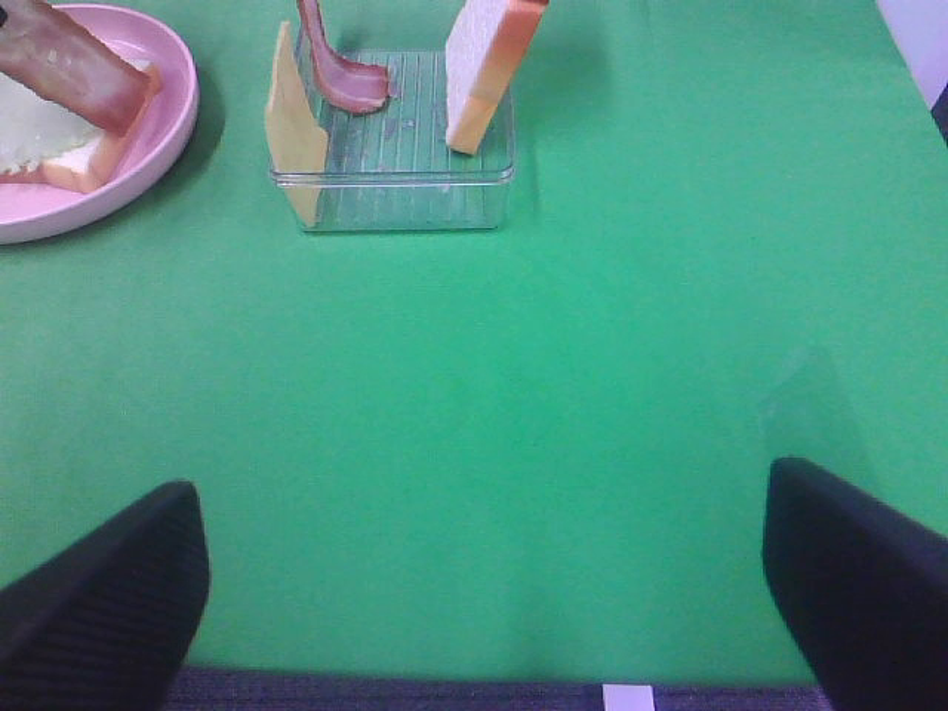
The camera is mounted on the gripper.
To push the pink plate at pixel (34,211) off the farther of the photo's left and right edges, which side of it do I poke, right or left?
Left.

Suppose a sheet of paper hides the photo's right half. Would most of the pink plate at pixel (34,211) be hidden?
No.

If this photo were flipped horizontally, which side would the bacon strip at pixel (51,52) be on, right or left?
Right.

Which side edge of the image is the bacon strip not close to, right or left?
Right.

